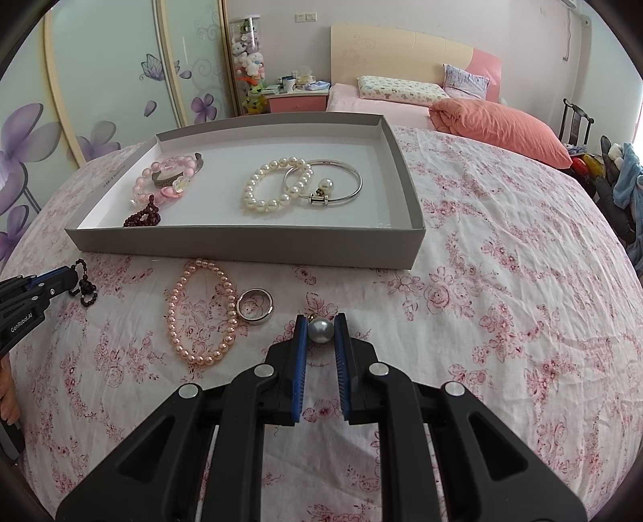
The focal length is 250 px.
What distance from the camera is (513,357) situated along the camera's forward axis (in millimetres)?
108

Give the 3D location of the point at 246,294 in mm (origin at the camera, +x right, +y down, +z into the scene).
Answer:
(-44, 20, 142)

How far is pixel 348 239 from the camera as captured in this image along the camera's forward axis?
0.13 m

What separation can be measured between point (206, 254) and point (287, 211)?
0.234 feet

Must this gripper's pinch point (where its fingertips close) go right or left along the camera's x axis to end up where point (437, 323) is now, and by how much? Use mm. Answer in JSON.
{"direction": "right", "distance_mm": 65}

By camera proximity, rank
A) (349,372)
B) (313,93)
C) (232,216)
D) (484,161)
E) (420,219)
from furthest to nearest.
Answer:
(313,93) > (484,161) > (232,216) > (420,219) > (349,372)

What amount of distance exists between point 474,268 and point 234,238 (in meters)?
0.16

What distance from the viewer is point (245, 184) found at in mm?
220

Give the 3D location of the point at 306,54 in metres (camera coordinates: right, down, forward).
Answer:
(-0.126, -1.716, 1.523)

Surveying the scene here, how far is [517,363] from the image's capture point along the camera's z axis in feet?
0.34

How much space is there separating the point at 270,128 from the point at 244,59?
1904mm

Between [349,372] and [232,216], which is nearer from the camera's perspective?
[349,372]

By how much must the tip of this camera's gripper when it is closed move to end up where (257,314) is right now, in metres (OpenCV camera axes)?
(-0.038, -0.006, 0.007)

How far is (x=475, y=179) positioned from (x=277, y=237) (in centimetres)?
22.7

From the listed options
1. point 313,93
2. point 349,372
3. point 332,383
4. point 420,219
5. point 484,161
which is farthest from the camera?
point 313,93

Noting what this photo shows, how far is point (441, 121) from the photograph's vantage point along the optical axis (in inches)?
41.68

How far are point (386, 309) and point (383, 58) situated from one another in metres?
2.14

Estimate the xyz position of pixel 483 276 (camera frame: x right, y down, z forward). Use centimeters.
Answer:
(11.3, 1.1, 14.7)

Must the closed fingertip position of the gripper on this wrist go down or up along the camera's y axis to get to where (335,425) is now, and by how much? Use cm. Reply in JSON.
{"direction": "down", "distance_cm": 4.0}

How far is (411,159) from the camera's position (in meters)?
0.25

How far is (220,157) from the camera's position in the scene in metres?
0.26

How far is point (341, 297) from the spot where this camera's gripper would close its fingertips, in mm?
23

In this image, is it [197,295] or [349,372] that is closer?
[349,372]

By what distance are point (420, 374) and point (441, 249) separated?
0.09m

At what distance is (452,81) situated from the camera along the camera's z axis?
1383 mm

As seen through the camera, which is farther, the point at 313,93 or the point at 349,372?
the point at 313,93

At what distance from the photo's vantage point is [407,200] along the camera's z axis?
0.16m
